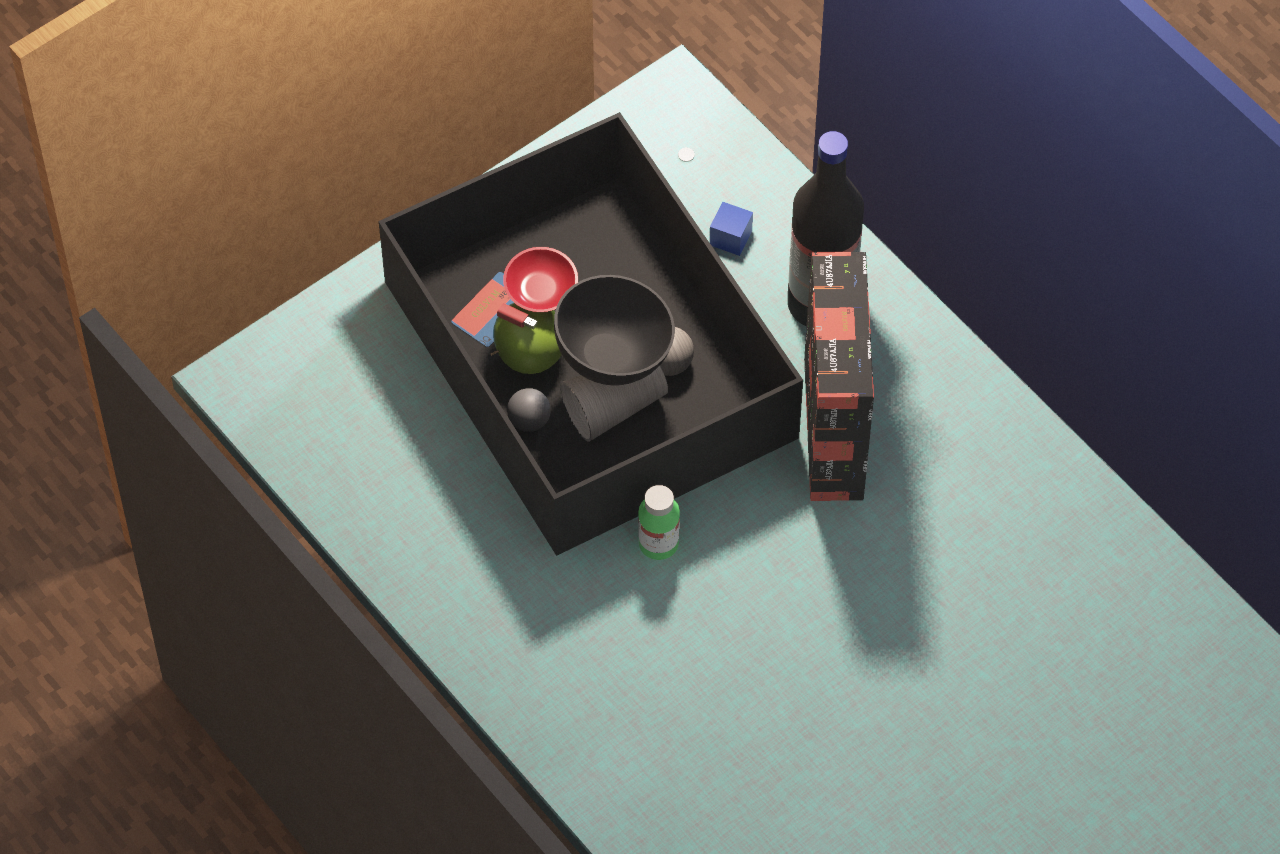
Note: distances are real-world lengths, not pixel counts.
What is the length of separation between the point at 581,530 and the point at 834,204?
43.7 centimetres

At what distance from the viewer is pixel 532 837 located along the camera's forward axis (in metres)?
3.683

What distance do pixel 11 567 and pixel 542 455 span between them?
0.956 m

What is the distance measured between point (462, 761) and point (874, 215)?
1.327m

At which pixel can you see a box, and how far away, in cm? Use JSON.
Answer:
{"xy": [838, 376], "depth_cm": 392.8}

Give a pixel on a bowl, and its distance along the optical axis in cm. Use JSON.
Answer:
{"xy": [613, 329], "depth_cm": 412.3}

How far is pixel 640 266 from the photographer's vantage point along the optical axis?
424.9 centimetres

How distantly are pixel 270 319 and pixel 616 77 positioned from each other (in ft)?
3.563

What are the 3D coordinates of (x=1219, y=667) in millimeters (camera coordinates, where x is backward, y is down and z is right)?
(-3992, 252, 607)

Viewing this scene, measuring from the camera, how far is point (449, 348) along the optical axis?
13.434ft

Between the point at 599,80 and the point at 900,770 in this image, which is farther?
the point at 599,80

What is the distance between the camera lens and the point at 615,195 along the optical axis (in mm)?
4299

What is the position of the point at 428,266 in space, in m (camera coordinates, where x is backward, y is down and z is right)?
(-4.249, -0.179, -0.236)

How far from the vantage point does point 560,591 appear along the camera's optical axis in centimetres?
403.9

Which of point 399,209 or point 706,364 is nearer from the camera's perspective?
point 706,364

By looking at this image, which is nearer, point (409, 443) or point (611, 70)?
point (409, 443)

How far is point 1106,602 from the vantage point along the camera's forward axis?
403.2 centimetres

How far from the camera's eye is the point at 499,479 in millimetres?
4110

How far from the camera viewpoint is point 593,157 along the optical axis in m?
4.251
